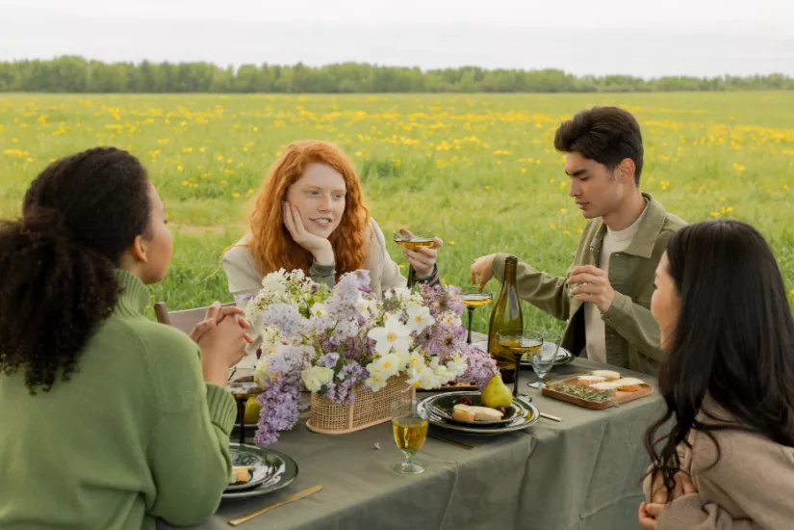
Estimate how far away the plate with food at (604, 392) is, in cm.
276.8
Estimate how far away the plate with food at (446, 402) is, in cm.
246.5
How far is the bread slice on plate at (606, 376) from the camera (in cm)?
293.9
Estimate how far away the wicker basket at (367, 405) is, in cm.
237.1
